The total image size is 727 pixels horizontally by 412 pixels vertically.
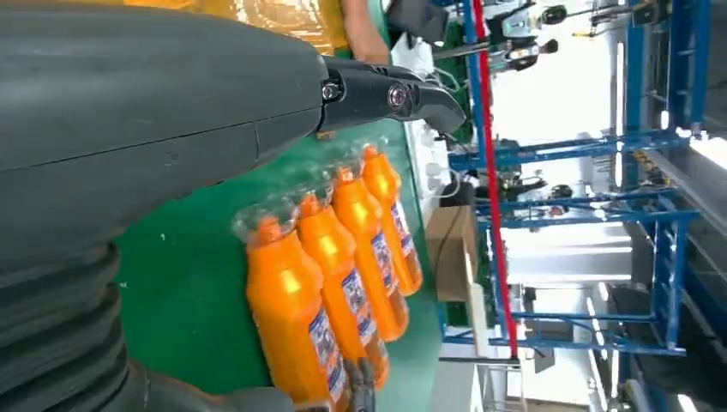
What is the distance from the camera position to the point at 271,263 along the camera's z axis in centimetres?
32.7

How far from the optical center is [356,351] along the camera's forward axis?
1.436ft

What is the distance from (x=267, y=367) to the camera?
0.39 meters

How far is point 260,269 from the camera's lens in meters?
0.33

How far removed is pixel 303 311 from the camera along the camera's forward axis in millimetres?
330

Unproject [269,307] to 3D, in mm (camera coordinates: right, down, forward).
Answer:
(-88, 88, 325)

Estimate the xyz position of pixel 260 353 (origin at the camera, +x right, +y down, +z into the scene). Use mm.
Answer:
(-114, 151, 381)

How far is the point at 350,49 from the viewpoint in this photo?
61.7 centimetres

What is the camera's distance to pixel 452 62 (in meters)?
2.45

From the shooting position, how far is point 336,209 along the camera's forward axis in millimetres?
492

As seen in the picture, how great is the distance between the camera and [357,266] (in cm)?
50.5
